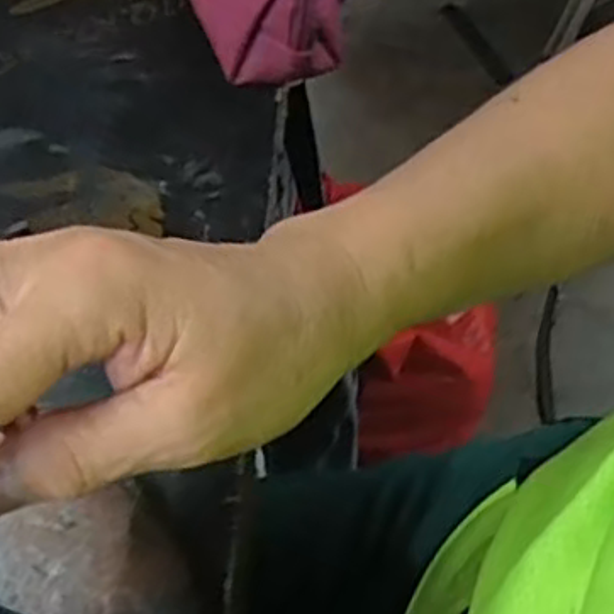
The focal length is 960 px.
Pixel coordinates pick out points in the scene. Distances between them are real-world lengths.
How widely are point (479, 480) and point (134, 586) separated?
21.8 centimetres

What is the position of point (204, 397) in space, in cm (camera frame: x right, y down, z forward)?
(-2.6, 2.2, 23.9)

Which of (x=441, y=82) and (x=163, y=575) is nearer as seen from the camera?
(x=163, y=575)

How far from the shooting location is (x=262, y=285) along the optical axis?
0.837 feet

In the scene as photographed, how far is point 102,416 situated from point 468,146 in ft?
0.486

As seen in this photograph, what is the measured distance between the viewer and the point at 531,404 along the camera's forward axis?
1130 mm

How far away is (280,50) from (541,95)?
157 millimetres

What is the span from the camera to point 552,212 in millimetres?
319

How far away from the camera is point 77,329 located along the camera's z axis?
0.755 ft

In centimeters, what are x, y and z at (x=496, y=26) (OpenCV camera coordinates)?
(29.9, -44.5, 149.4)

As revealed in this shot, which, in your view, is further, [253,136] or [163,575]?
[253,136]

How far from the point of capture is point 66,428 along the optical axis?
0.789 feet

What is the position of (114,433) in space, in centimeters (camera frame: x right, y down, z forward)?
(-4.8, 3.1, 24.0)

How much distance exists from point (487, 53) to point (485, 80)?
5.3 centimetres

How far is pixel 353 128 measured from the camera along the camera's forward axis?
142.1cm

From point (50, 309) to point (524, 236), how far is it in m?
0.163

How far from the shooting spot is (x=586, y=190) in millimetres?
320

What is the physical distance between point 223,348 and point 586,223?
0.151m

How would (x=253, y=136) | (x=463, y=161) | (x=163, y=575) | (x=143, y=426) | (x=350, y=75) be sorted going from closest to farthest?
(x=143, y=426) < (x=463, y=161) < (x=163, y=575) < (x=253, y=136) < (x=350, y=75)

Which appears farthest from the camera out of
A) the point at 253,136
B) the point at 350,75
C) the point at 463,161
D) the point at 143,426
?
the point at 350,75

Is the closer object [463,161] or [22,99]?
[463,161]

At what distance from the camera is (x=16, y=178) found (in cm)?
44.2

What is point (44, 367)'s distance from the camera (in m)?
0.227
